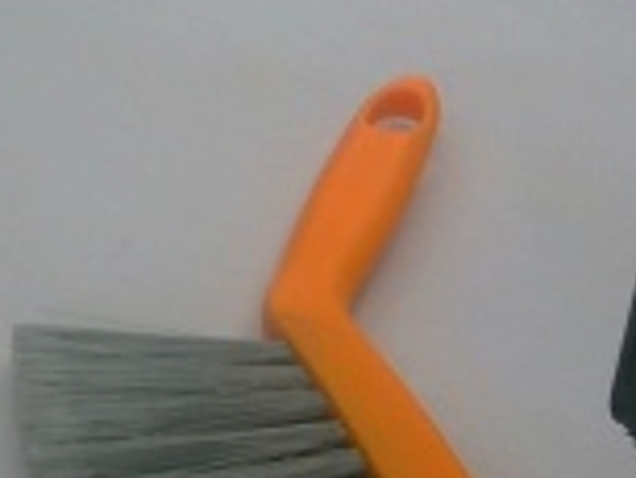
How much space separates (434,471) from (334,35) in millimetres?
200

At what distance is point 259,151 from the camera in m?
0.28

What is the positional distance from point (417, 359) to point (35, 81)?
0.17 m

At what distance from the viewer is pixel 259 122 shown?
0.29m

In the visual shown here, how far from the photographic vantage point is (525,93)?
312 mm

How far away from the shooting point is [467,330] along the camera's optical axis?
22.8cm

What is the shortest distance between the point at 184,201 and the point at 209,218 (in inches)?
0.43

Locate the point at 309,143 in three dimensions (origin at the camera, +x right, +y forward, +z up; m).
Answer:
(-0.004, 0.283, 0.029)

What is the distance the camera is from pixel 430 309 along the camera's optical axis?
0.23 metres

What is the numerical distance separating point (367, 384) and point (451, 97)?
0.14 meters

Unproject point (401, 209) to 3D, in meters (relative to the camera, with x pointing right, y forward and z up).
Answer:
(0.020, 0.245, 0.007)

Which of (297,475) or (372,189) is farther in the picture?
(372,189)

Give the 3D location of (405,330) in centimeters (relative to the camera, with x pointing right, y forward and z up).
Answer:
(1.9, 22.6, -2.2)

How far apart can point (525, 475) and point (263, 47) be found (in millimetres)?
185

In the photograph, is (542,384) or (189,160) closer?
(542,384)

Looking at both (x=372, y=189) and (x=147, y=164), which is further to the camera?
(x=147, y=164)

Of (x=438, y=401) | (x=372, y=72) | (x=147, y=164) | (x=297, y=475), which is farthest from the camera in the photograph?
(x=372, y=72)

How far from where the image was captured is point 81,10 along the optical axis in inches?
13.60

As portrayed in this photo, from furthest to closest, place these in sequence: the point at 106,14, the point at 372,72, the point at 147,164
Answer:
the point at 106,14 > the point at 372,72 > the point at 147,164

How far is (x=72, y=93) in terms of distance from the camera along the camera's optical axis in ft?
0.98

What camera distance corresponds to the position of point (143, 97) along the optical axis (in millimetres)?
298

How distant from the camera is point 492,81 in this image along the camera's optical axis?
1.041 feet

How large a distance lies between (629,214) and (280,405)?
0.13 m
